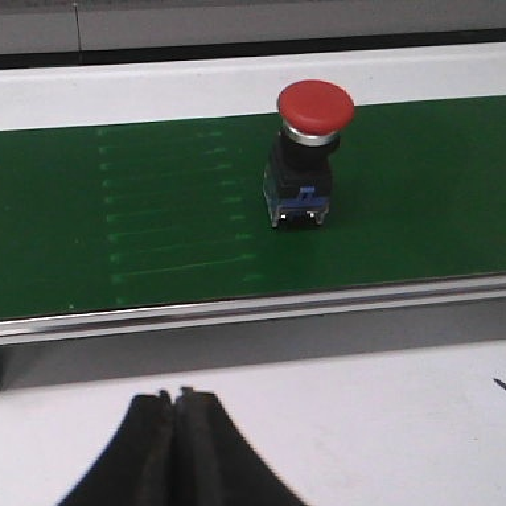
[request] What's the depth to the red button located at x=313, y=106? Give it in metres. A rough figure will do. Just the number.
[reply] 0.31
[request] How wide is the red button located at x=313, y=106 from the gripper's point of view? Give it in metres. A rough figure will do. Just the number.
[reply] 0.03
